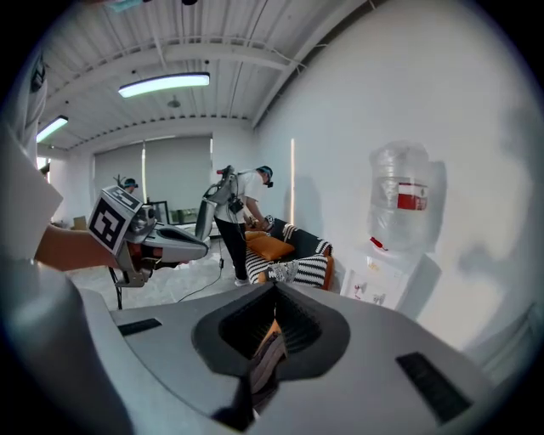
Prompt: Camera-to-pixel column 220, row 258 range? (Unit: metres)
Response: 1.84 m.

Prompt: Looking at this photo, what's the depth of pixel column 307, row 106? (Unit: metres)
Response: 1.09 m.

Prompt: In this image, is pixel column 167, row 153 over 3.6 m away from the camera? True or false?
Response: False.

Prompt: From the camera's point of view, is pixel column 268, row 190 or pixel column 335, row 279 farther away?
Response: Pixel column 268, row 190.

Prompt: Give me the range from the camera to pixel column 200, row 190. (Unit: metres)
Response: 2.61 m.

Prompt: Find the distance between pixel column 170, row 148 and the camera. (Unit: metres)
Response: 2.16 m.

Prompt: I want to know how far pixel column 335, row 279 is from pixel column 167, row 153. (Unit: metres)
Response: 3.72 m.

